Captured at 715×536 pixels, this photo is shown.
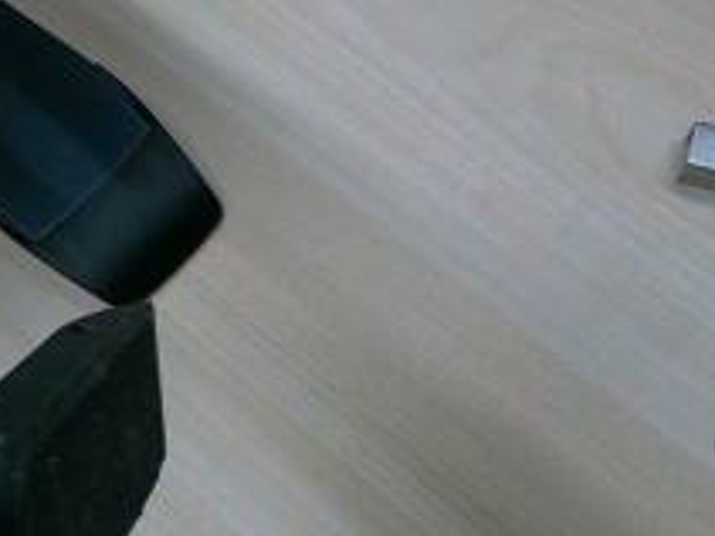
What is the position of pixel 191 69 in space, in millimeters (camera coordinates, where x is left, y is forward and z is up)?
(48, 216, 57)

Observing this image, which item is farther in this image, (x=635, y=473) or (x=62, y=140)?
(x=62, y=140)

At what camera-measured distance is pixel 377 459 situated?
0.568 feet

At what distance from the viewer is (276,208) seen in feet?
0.650

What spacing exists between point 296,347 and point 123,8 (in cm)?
12.0

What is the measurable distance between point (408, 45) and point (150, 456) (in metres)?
0.150

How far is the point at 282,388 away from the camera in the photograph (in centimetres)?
18.2

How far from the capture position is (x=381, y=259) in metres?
0.189

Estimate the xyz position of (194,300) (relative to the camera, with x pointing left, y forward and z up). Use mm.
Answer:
(42, 192, -8)

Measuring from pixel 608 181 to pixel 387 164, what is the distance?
0.057 meters

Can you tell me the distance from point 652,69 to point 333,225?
0.312ft

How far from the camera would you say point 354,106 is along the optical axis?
20.5 centimetres

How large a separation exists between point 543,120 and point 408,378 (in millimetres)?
78

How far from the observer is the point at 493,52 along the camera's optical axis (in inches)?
8.08

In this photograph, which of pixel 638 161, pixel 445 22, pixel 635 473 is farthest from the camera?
pixel 445 22

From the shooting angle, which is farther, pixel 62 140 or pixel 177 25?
pixel 177 25

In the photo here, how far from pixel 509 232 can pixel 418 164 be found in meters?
0.031

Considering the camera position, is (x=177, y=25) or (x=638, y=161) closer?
(x=638, y=161)

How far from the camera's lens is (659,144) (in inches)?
7.48

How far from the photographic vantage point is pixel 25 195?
0.192 metres

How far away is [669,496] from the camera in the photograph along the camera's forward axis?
0.532ft

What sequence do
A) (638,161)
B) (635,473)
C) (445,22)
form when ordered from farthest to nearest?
(445,22)
(638,161)
(635,473)

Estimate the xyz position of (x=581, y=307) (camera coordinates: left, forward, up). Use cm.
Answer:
(-5.5, 17.9, -1.0)
